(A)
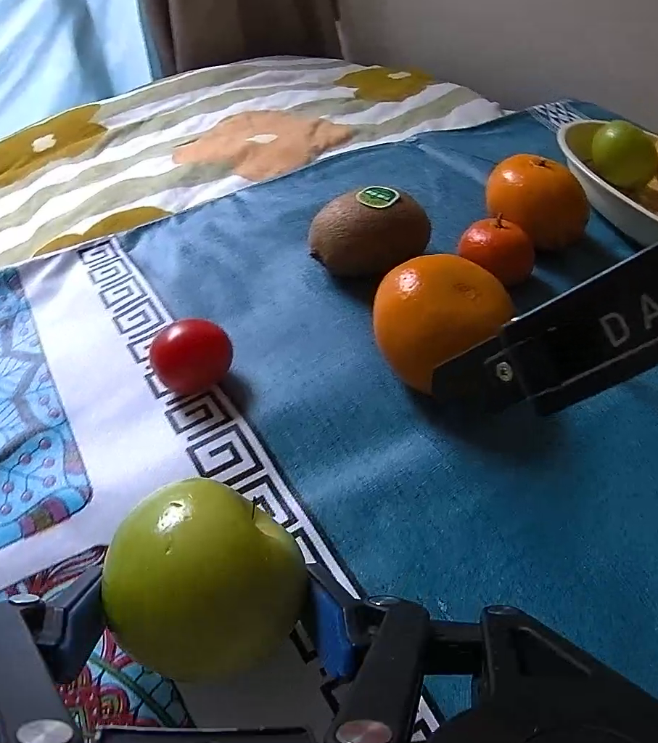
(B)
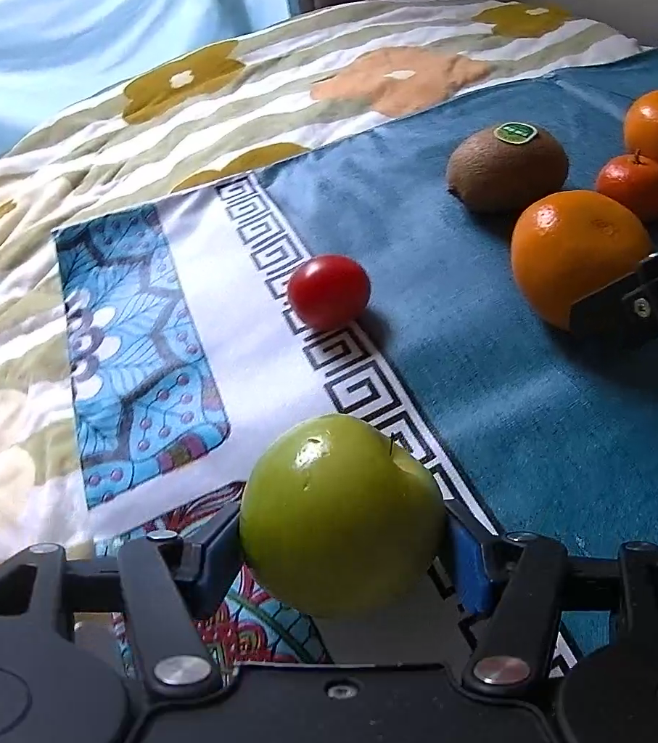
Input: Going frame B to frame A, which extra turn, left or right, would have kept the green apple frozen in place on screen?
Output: Left
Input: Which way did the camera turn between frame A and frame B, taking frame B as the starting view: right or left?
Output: Right
